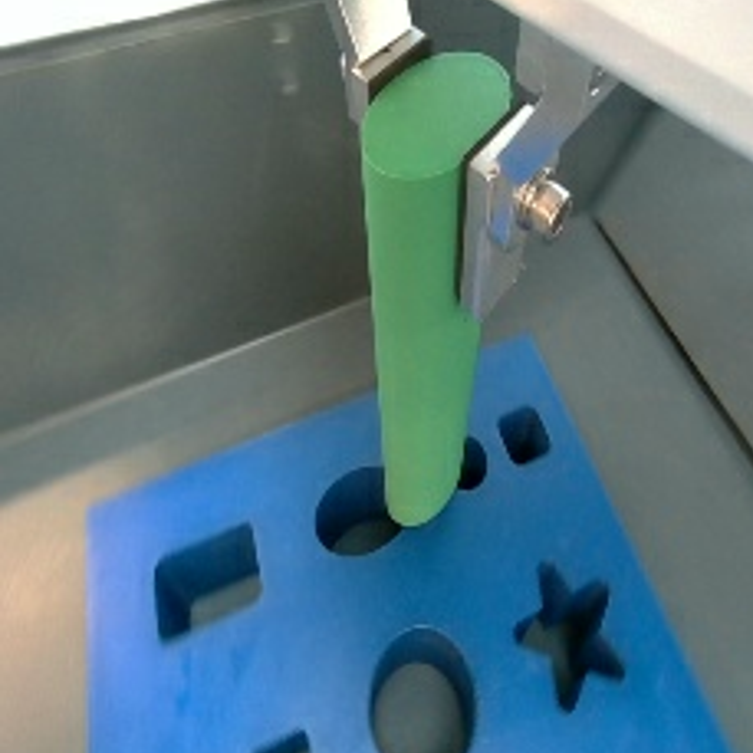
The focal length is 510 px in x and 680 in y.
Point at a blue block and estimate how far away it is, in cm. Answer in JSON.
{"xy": [297, 662], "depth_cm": 20.9}
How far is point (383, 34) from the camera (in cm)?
12.3
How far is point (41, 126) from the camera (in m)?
0.245
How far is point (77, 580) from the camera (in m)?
0.268
